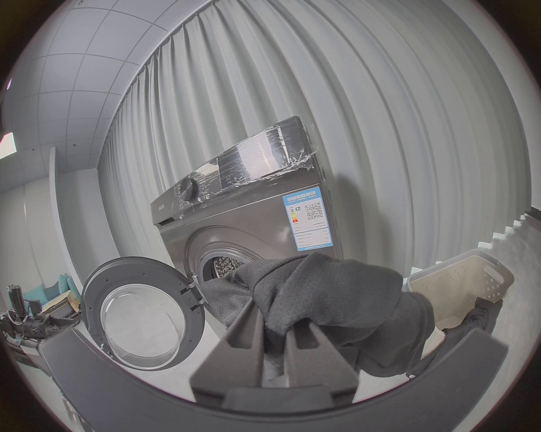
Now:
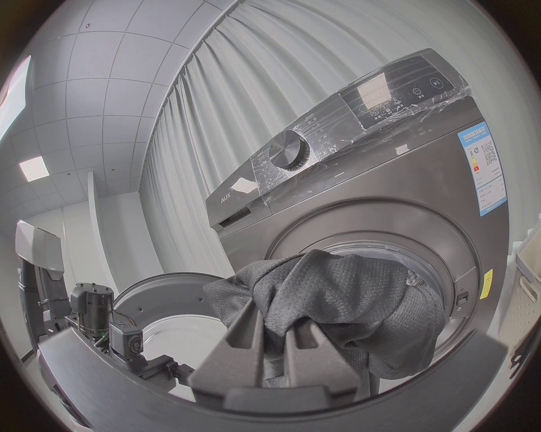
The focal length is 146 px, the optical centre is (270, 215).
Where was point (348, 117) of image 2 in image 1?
[217, 178]
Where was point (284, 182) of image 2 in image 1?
[188, 208]
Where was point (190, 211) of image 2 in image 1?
[145, 197]
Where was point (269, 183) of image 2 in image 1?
[181, 206]
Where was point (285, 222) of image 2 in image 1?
[191, 230]
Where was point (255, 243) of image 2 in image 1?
[179, 240]
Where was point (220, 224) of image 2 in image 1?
[159, 223]
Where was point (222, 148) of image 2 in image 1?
[178, 142]
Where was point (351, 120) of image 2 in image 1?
[218, 180]
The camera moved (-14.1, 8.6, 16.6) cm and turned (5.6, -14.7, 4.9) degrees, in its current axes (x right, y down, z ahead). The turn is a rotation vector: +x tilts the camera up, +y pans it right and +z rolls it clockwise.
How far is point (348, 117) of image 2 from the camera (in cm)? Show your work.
Match in image 1: (217, 178)
Lens distortion: too large to triangulate
Estimated depth ≈ 15.6 cm
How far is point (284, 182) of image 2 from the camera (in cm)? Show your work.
Match in image 1: (188, 208)
Lens distortion: too large to triangulate
Estimated depth ≈ 23.2 cm
